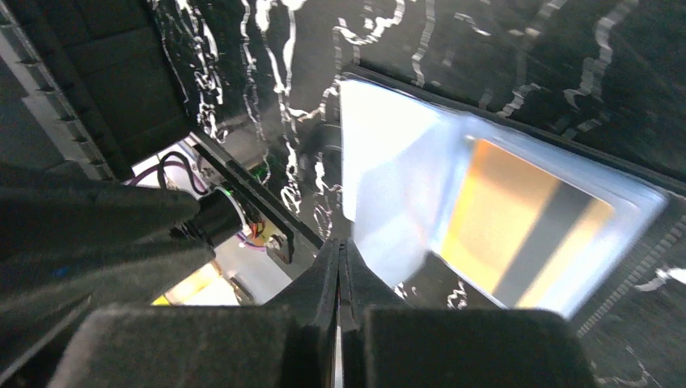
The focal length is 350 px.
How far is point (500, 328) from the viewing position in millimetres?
32

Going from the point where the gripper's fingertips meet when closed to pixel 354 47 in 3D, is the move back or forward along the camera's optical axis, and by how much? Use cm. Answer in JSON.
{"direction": "forward", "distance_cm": 3.0}

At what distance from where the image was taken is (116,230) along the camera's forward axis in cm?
13.9

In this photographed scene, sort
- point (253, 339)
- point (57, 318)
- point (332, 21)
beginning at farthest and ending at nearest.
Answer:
point (332, 21), point (57, 318), point (253, 339)

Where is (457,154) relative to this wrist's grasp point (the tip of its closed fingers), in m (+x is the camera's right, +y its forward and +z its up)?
(0.053, 0.008, 0.038)

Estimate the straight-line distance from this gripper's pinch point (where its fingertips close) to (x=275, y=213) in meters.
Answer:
0.260

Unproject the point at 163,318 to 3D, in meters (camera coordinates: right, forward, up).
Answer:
(-0.017, 0.033, -0.011)

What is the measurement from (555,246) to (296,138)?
0.188 metres

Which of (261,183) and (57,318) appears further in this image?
(261,183)

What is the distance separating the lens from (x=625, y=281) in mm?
142

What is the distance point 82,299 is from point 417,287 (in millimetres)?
205

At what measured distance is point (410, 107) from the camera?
0.162 meters

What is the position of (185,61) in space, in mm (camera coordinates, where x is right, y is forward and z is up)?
(-156, 343, 135)

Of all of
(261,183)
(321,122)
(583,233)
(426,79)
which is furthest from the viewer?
(261,183)

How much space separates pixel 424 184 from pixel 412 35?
0.230 feet

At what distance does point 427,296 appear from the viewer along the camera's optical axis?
0.257 meters

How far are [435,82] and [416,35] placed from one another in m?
0.022

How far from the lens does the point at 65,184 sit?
12.2cm

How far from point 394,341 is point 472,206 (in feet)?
0.480

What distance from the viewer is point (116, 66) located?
13.40 inches

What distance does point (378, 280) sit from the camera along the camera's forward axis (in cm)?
9.6

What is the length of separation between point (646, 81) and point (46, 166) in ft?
1.492

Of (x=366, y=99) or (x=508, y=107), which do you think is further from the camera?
(x=366, y=99)

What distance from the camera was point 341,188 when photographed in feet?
0.861

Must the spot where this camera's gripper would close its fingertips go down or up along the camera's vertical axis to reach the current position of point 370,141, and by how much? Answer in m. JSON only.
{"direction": "up", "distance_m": 0.049}

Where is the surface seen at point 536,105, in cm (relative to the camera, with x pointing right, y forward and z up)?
(7.2, 13.0, 3.5)

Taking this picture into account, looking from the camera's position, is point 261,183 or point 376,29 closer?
point 376,29
